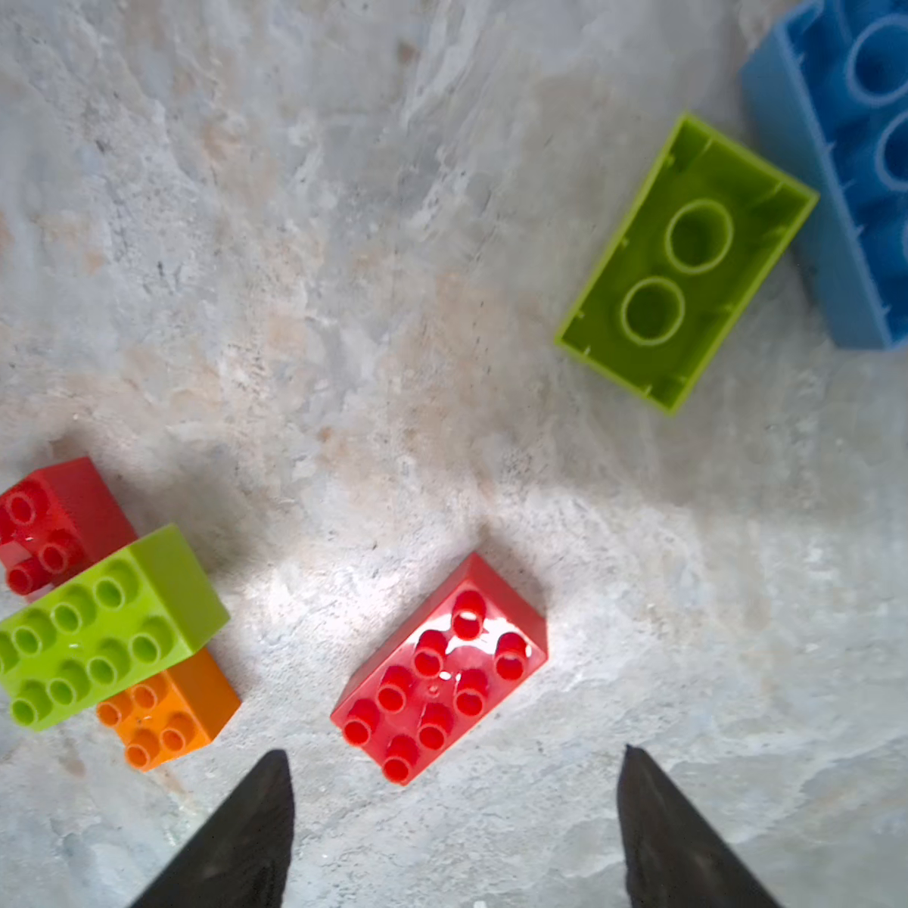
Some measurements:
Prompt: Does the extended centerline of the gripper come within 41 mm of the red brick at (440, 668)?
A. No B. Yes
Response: B

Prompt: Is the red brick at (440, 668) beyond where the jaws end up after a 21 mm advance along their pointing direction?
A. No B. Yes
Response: B

